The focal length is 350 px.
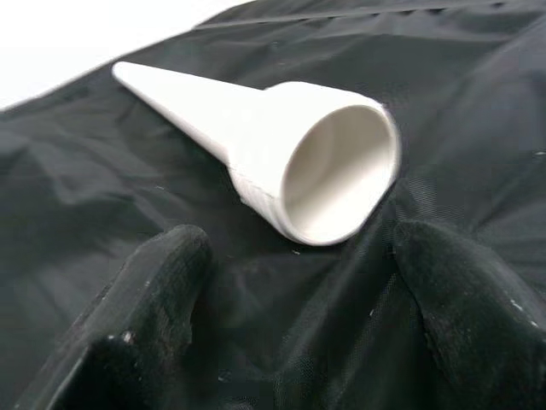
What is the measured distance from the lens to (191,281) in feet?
0.271

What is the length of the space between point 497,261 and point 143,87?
0.675 ft

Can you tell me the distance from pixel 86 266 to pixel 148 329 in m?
0.074

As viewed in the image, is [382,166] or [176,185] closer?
[382,166]

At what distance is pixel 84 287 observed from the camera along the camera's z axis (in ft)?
0.373

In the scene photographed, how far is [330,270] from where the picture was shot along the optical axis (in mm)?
101

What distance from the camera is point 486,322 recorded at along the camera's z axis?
63 mm

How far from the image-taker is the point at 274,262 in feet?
0.353

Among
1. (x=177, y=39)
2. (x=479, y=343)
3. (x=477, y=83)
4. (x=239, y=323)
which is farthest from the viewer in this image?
(x=177, y=39)

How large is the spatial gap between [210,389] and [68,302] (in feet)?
0.188

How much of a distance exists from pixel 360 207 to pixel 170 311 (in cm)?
5.5

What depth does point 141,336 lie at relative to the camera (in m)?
0.059

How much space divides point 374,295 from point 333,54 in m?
0.137

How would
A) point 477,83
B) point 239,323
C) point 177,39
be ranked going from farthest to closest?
point 177,39 → point 477,83 → point 239,323

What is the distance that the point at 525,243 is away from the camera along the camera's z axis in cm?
9.3

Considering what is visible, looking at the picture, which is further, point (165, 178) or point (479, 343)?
point (165, 178)

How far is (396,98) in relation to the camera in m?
0.138

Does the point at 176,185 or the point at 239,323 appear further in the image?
the point at 176,185

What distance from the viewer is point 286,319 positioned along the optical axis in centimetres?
9.4

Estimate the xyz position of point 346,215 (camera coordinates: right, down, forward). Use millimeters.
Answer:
(20, 4, 95)

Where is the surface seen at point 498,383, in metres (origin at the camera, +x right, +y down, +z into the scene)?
(0.040, 0.033, 0.061)

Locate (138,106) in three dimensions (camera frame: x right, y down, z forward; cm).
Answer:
(-9.4, -6.5, 24.0)

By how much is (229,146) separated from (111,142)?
12.9cm
